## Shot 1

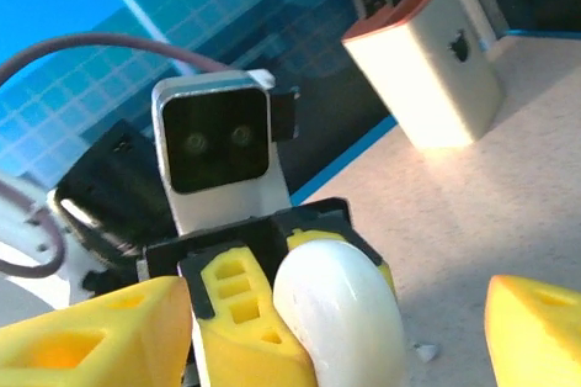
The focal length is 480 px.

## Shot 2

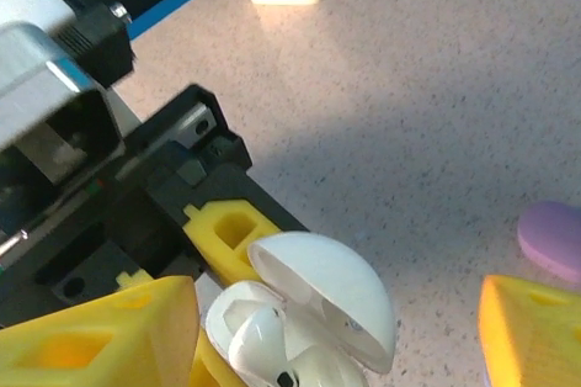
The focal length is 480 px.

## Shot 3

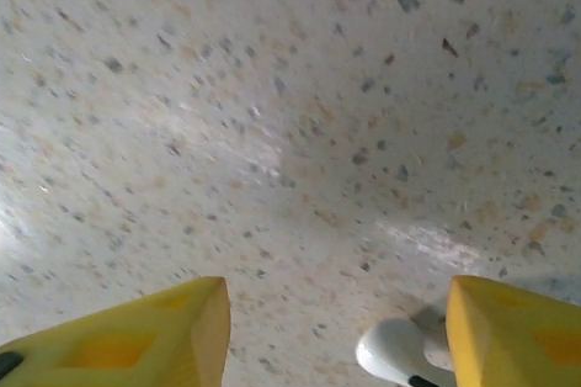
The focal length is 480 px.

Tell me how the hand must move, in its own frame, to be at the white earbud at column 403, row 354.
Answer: right 0.015 m, down 0.021 m, forward 0.004 m
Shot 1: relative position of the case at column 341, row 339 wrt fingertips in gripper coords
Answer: right 0.001 m, down 0.030 m, forward 0.016 m
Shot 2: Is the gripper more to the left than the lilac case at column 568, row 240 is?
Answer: yes
